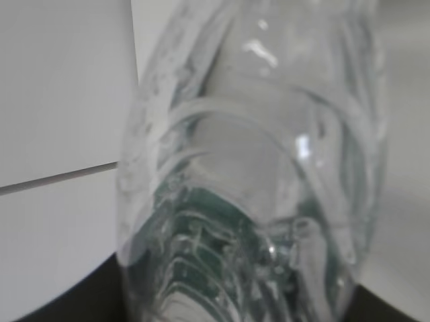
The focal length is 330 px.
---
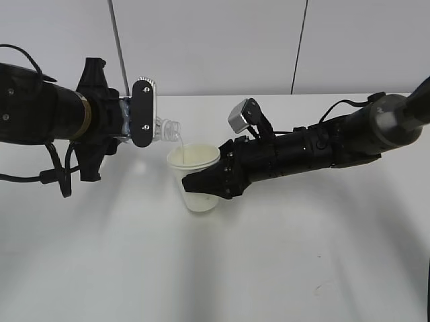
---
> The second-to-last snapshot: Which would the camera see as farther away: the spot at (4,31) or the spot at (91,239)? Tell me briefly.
The spot at (91,239), by depth.
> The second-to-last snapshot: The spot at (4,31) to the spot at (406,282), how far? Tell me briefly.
Somewhere around 36.8 centimetres.
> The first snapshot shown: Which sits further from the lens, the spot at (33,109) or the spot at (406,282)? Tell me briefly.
Probably the spot at (33,109).
